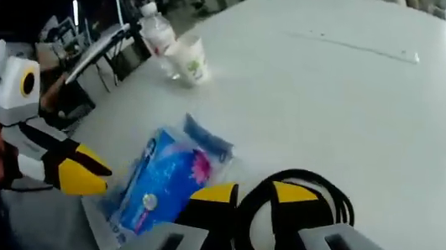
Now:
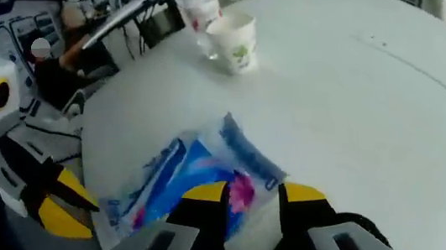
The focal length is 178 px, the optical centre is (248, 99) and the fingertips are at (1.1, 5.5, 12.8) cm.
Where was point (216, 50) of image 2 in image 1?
[176, 70]
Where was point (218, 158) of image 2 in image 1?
[182, 144]
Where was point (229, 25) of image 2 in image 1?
[182, 46]
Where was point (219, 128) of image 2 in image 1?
[183, 127]
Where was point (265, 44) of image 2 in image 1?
[217, 57]
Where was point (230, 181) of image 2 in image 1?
[192, 159]
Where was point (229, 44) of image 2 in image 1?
[183, 61]
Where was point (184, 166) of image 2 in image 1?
[156, 154]
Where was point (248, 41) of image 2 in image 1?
[198, 56]
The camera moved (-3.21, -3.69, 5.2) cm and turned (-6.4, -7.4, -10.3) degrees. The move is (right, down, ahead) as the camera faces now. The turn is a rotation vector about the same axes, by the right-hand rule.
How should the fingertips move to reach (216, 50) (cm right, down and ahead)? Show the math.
In image 1: (176, 70)
Lens distortion: too large to triangulate
Estimated depth ≈ 25.5 cm
Right of the camera ≈ -4.9 cm
Down from the camera ≈ -7.2 cm
From the fingertips = (right, down, depth) - fingertips = (-4.9, -7.2, 25.5) - (1.1, 5.5, 12.8) = (-6.0, -12.7, 12.7) cm
Between the fingers? no
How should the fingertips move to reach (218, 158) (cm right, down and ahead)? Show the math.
In image 1: (182, 144)
Lens distortion: small
With the camera's turn undone = (182, 144) rotated by (6.4, 7.4, 10.3) degrees = (203, 112)
Shift in y = 112 - 158 = -46 px
Pixels from centre = 112 - 99 = 13 px
Depth = (focal length · move down - pixels from centre · move ahead) / shift = (178 · (-3.69) - 13 · 5.2) / (-46) = (-656.82 - 67.6) / (-46) = -724.42 / (-46) = 15.7 cm
Right of the camera ≈ -2.8 cm
Down from the camera ≈ 5.6 cm
From the fingertips = (right, down, depth) - fingertips = (-2.8, 5.6, 15.7) - (1.1, 5.5, 12.8) = (-3.9, 0.1, 2.9) cm
Between the fingers? no
